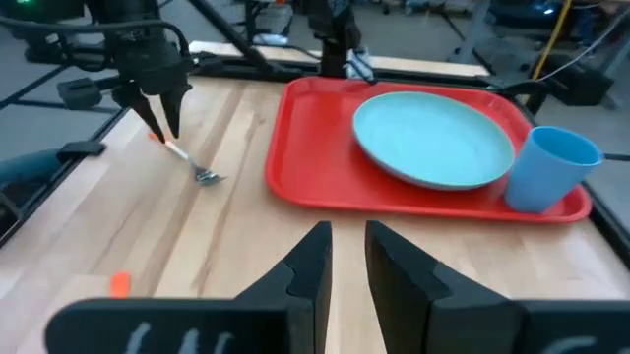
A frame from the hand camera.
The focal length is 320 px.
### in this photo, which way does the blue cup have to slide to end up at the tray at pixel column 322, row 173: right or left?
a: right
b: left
b

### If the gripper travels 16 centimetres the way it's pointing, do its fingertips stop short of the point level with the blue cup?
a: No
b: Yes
b

